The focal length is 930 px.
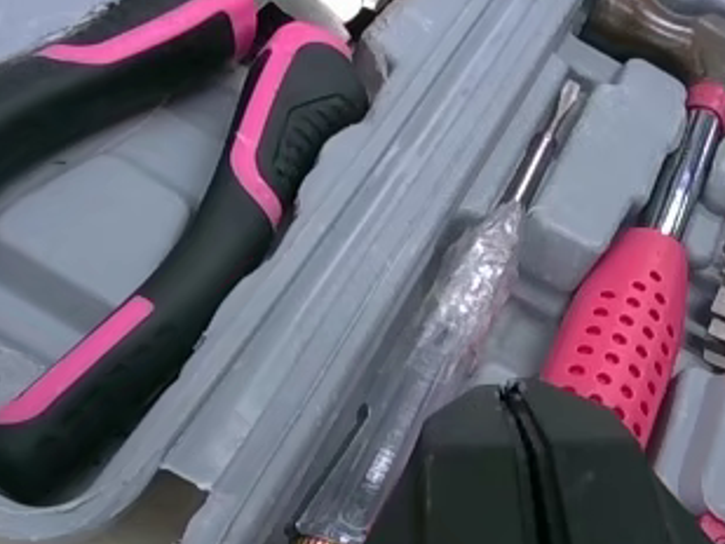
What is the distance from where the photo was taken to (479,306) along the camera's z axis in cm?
15.9

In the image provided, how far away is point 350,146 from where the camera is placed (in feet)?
0.564

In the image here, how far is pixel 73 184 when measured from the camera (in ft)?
0.527

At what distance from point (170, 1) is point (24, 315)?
64 mm

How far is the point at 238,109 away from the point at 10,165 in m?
0.039

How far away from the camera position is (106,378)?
133mm

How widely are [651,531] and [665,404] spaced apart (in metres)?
0.105

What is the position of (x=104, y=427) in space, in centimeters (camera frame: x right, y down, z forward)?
(-3.6, 2.2, 13.3)

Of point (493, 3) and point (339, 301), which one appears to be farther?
point (493, 3)

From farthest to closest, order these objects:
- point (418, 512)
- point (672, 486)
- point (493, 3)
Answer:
point (493, 3), point (672, 486), point (418, 512)

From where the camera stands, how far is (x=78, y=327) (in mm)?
147

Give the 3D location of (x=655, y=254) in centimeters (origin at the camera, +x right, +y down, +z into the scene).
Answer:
(5.6, -0.3, 17.5)

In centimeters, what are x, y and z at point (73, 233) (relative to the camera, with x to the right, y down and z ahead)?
(-4.7, -0.6, 15.5)

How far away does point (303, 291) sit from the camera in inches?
5.89

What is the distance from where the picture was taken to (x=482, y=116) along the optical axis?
181mm

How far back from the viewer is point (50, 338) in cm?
14.5

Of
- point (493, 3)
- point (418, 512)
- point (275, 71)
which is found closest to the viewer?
point (418, 512)

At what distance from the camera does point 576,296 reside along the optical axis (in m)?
0.171

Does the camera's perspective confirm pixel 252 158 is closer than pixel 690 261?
Yes

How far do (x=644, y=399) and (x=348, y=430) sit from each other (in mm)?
52

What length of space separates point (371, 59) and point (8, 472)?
0.105m

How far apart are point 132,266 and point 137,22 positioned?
0.149 ft

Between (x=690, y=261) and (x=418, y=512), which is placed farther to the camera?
(x=690, y=261)
